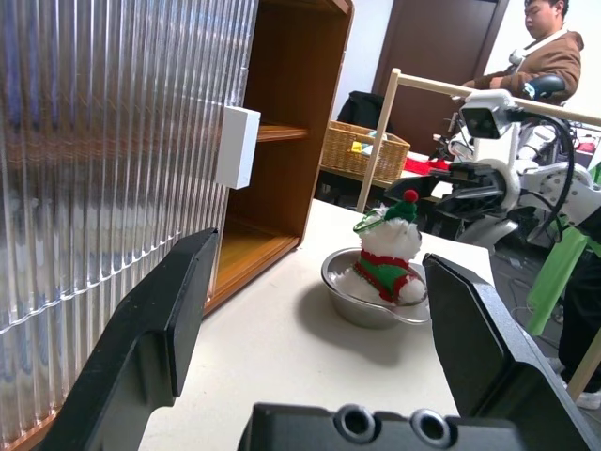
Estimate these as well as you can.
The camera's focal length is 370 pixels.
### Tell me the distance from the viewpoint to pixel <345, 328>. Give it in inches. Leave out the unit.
15.6

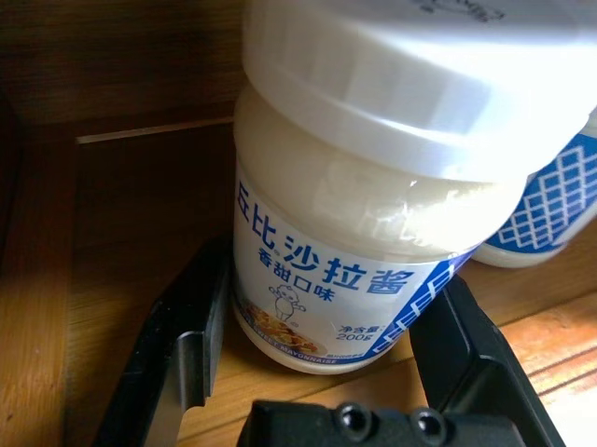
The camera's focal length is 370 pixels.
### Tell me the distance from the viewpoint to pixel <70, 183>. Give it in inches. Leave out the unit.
5.8

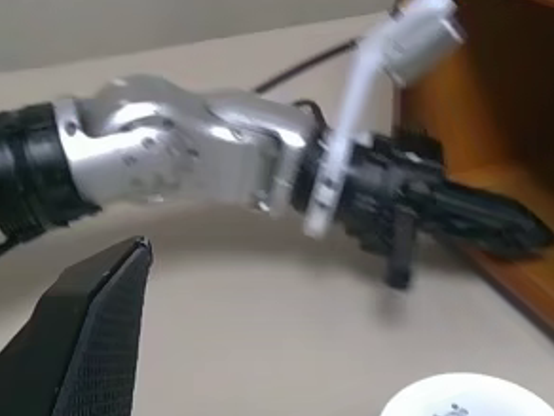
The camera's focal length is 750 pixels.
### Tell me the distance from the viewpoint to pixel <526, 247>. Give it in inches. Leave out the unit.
14.3

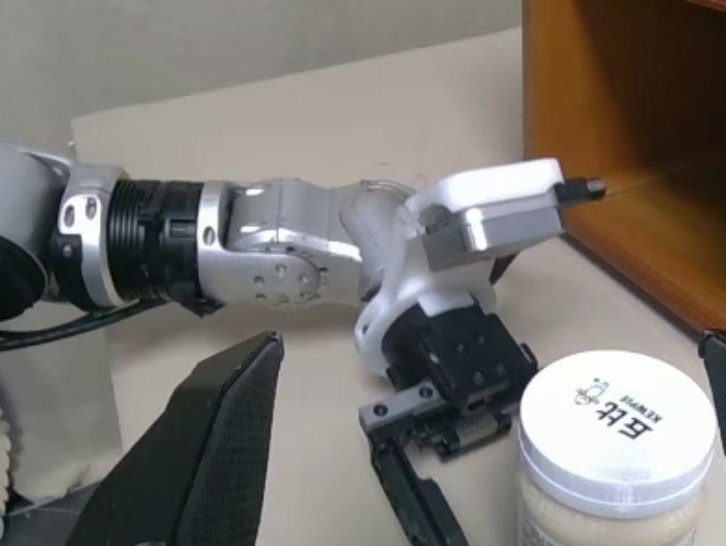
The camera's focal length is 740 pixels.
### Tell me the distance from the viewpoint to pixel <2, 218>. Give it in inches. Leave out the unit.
12.0

